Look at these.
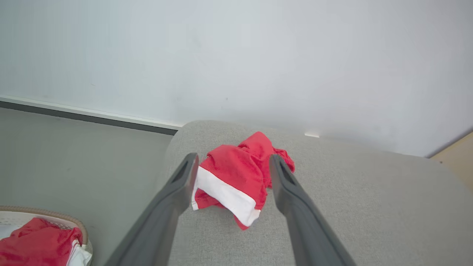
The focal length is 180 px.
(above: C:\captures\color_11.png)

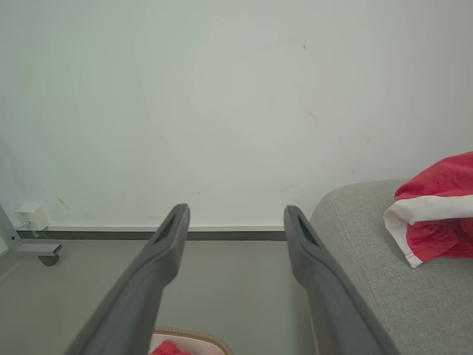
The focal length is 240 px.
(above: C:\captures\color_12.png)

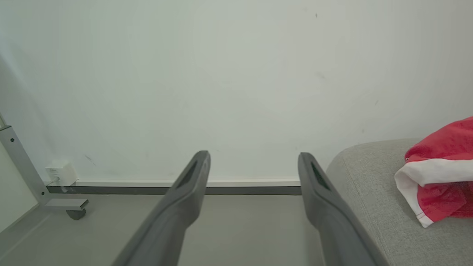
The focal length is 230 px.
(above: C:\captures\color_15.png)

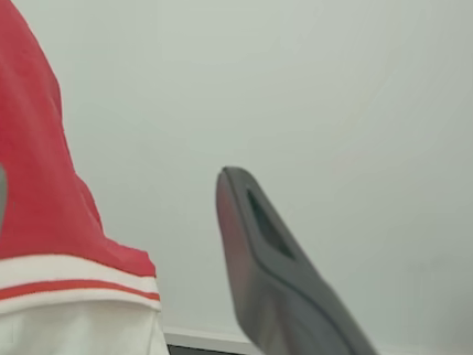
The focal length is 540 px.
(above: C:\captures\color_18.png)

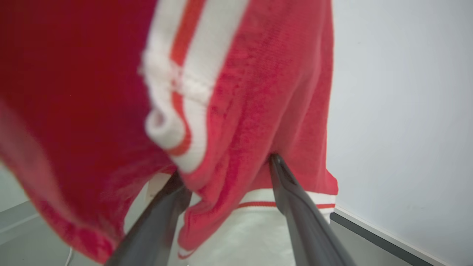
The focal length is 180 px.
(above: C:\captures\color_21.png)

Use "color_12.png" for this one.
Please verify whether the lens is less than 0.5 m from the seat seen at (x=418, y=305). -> yes
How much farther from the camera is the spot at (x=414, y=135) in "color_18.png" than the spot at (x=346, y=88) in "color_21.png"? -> 0.150 m
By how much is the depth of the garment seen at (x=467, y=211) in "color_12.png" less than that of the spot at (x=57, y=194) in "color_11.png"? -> 0.348 m
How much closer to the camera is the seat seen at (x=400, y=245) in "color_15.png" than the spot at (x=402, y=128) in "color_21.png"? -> 0.239 m
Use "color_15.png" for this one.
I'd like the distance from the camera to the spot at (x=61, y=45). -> 0.757 m
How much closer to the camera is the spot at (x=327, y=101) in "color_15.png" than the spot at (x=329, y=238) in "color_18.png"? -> 0.099 m
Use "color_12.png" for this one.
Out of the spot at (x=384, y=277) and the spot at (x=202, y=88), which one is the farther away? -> the spot at (x=202, y=88)
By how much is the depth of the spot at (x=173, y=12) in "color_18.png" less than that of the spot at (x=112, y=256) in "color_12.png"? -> 0.178 m
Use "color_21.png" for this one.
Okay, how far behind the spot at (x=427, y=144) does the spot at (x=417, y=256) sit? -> 0.093 m
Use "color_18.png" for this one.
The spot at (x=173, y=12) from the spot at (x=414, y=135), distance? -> 0.323 m
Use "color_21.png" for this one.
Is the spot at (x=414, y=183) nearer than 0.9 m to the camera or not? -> yes
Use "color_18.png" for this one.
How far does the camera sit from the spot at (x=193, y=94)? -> 0.711 m
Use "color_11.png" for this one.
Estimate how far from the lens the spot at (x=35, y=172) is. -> 0.601 m
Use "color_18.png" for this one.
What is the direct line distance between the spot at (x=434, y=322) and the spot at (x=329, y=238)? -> 0.173 m
